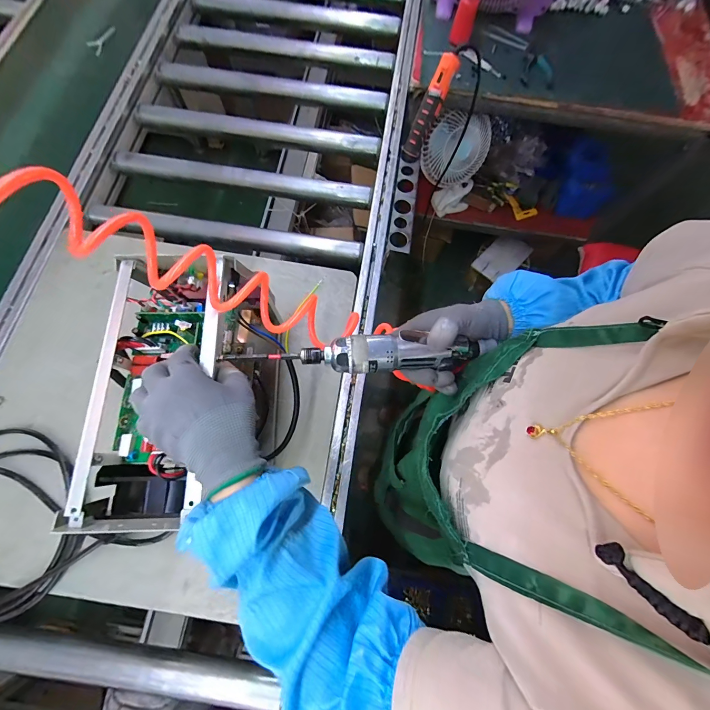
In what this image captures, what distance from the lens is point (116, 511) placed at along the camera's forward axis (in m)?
0.325

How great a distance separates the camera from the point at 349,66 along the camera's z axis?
883 mm

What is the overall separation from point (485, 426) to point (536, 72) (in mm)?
944

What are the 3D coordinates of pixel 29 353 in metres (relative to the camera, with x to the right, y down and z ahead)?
(-0.580, -0.002, 0.552)

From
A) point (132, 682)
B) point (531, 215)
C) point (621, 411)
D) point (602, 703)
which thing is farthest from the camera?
point (531, 215)

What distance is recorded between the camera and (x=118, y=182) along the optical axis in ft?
2.406

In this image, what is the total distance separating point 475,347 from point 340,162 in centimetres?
119.3

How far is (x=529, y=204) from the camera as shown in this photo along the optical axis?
118.5cm

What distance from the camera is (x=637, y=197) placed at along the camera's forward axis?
1007 mm

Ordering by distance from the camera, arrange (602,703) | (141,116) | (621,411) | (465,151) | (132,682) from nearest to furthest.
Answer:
1. (602,703)
2. (621,411)
3. (132,682)
4. (141,116)
5. (465,151)

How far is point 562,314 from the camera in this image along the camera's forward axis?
0.340 m

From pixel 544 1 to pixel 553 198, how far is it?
53.4 cm

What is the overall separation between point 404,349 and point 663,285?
20.6 centimetres

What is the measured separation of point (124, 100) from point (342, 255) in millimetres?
684

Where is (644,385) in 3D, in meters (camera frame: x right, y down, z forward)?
(0.170, 0.018, 0.182)

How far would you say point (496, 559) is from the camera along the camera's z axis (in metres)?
0.198

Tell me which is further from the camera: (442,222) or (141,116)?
(442,222)

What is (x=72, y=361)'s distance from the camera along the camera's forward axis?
0.556m

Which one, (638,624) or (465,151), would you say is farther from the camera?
(465,151)

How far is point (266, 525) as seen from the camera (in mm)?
216

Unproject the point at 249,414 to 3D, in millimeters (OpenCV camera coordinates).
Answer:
(-92, 52, 271)

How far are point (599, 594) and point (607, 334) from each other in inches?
6.09

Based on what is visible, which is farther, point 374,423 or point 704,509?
point 374,423
